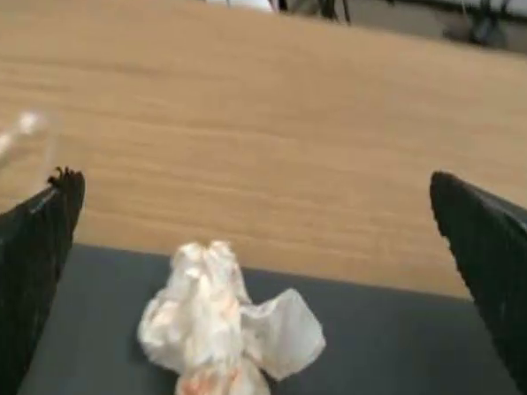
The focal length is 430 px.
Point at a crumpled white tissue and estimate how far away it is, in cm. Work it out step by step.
Location: (229, 349)
Opposite edges: (142, 314), (268, 382)
Span in the image = sqrt((268 - 142)^2 + (382 - 314)^2) = 143 px
Physical span: about 5.2 cm
Depth = focal length * physical span / span in the image = 430 * 5.2 / 143 = 15.6 cm
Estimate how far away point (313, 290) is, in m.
0.21
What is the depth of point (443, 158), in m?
0.29
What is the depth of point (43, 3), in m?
0.35
